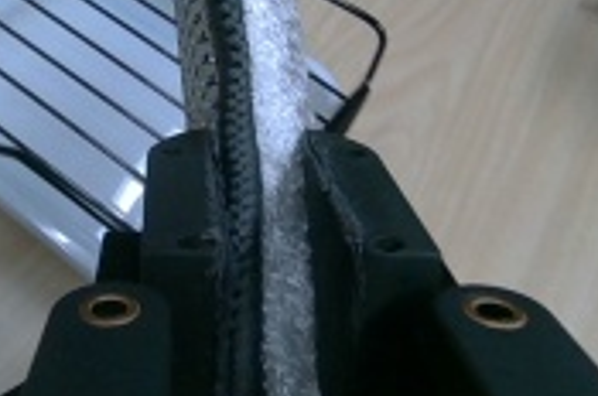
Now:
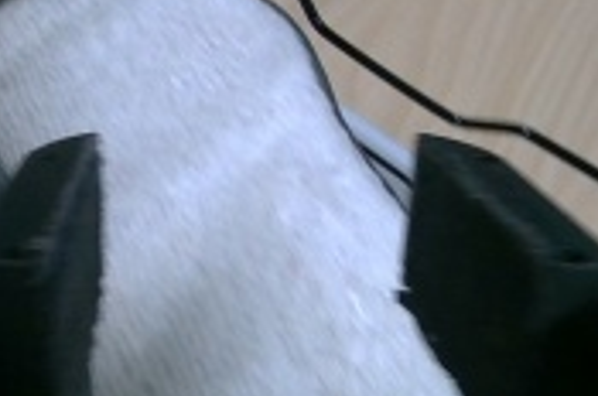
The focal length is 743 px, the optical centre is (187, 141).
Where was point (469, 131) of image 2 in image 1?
hidden
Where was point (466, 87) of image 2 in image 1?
out of view
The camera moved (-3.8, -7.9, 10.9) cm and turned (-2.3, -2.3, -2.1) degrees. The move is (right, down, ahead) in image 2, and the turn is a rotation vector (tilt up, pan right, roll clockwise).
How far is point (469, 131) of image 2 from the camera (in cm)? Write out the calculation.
Match in image 1: hidden, so can't triangulate
Depth: about 26.1 cm
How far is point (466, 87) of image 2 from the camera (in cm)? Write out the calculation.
Match in image 1: out of view, so can't triangulate
Depth: about 27.5 cm
